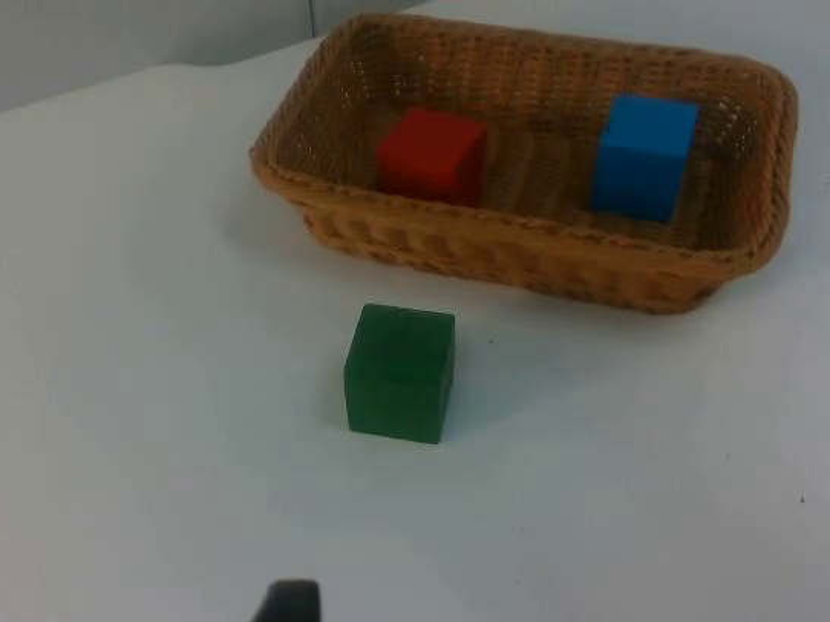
measured depth of the basket seen at column 507, row 259:
20.8 inches
measured depth of the green cube seen at column 401, row 373:
17.9 inches
the basket seen at column 507, row 259 overall length:
11.6 inches
